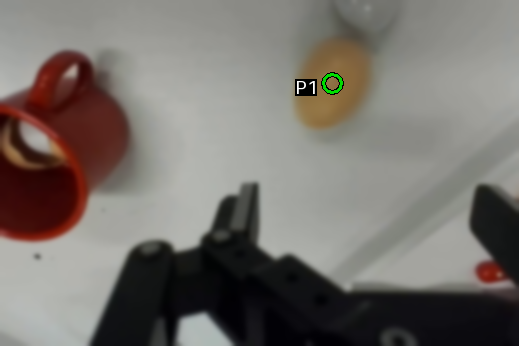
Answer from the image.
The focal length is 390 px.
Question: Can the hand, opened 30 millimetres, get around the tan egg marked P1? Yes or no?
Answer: no

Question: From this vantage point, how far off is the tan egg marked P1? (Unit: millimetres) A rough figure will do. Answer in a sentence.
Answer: Relative to the camera, the tan egg marked P1 sits at a depth of 245 millimetres.

